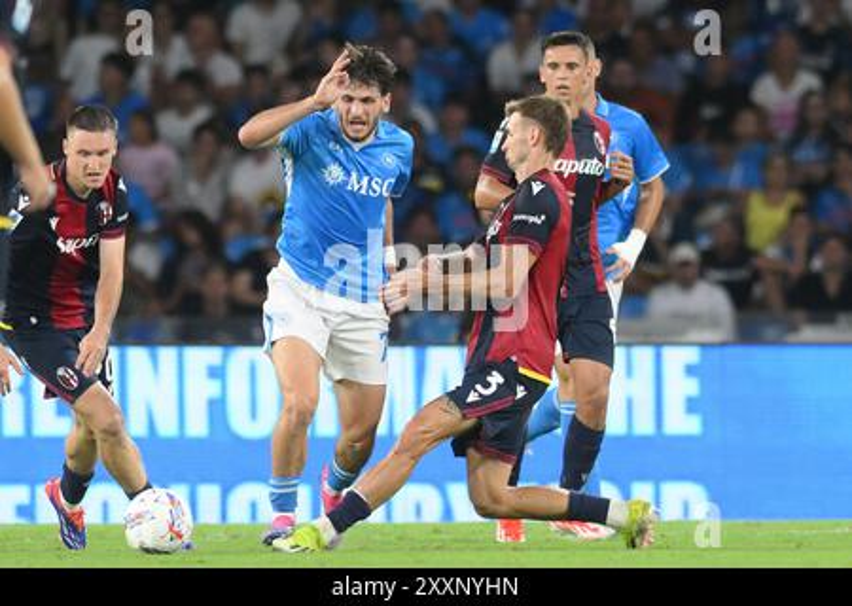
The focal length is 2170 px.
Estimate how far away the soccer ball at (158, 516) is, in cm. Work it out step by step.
Opposite edges: (124, 520), (192, 520)
Real span ≈ 30.7 cm
Apparent span = 192 − 124 = 68 px
Distance from the camera = focal length × real span / apparent span = 2170 × 30.7 / 68 = 979.7 cm
